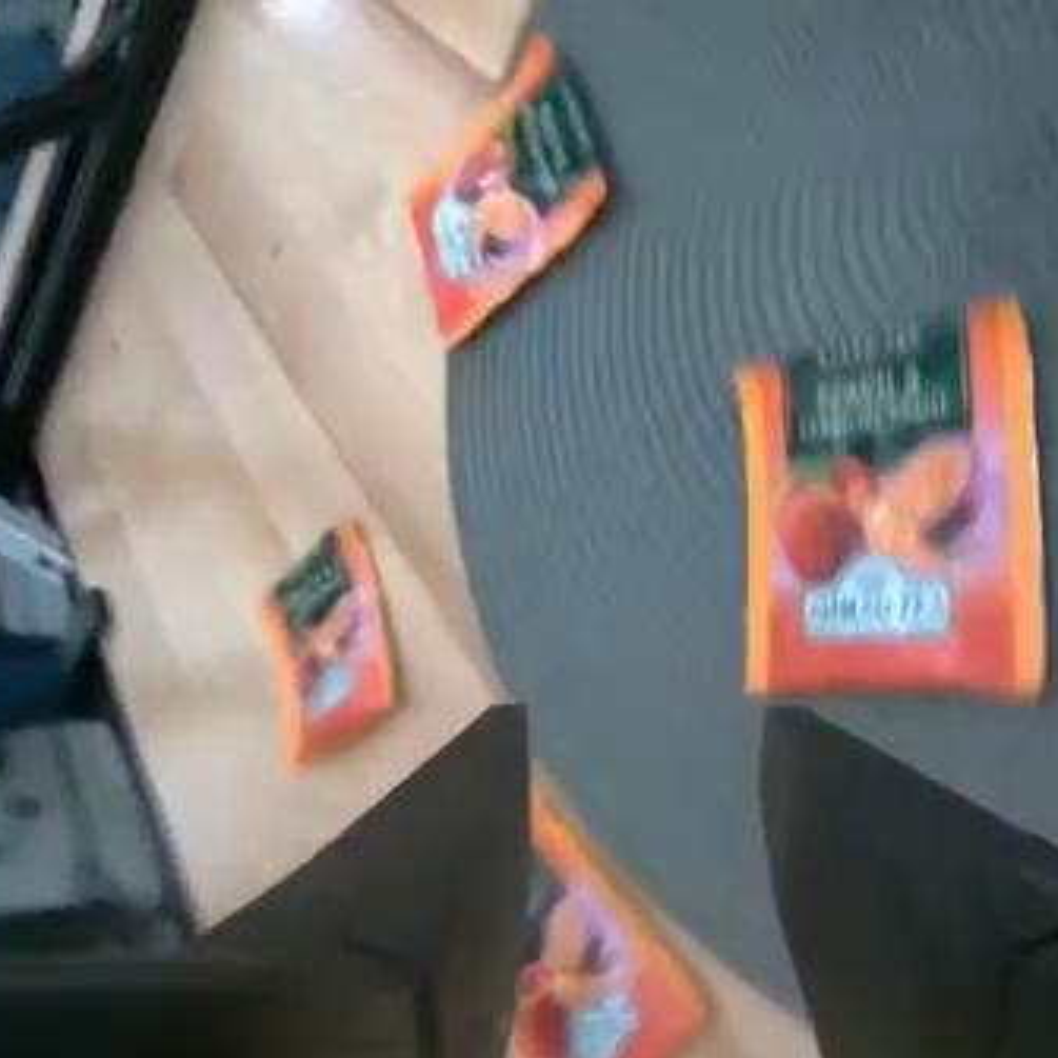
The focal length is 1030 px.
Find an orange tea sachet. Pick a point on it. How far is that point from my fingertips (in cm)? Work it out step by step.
Where the fingertips would meet: at (656, 749), depth ≈ 10.9 cm
Orange tea sachet: at (892, 421), depth ≈ 21.5 cm
Forward = object depth - fingertip depth = 21.5 - 10.9 = 10.6 cm
Right of the fingertips ≈ 6.0 cm
Down from the fingertips ≈ -5.1 cm
Distance = √(forward² + right² + down²) = √(10.6² + 6.0² + (-5.1)²) = 13.2 cm
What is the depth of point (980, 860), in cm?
7.1
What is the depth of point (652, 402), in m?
0.27
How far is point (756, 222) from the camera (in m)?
0.25
